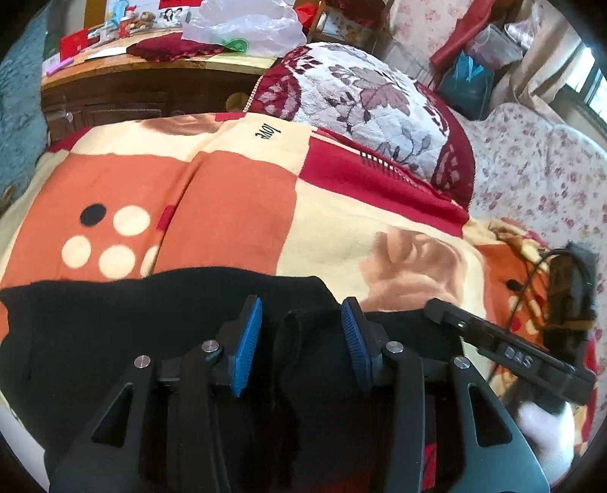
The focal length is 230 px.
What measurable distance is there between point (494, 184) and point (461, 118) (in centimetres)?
33.8

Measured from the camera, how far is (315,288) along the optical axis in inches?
6.90

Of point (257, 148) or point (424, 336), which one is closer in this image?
point (424, 336)

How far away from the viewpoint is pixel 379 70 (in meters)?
0.415

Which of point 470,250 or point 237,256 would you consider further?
point 470,250

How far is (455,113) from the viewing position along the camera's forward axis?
23.86 inches

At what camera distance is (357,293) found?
0.202 metres

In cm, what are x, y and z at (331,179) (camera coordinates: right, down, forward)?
(3.6, -7.8, 26.0)

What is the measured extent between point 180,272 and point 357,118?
37.3 centimetres

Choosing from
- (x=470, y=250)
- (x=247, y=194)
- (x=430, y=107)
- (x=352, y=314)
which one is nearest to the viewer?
(x=352, y=314)

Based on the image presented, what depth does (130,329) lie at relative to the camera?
106mm

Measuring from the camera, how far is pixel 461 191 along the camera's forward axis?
0.422m

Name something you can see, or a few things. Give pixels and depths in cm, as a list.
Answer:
- floral cushion (360,94): 35.0 cm
- patterned blanket (235,189): 19.6 cm
- black pants (114,333): 9.9 cm

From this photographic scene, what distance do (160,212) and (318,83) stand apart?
34.7 centimetres

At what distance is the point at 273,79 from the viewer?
349 millimetres

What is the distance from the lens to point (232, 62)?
16.83 inches

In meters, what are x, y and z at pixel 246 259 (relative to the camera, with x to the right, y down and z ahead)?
(-0.040, 0.009, 0.173)

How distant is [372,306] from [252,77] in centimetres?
57.7
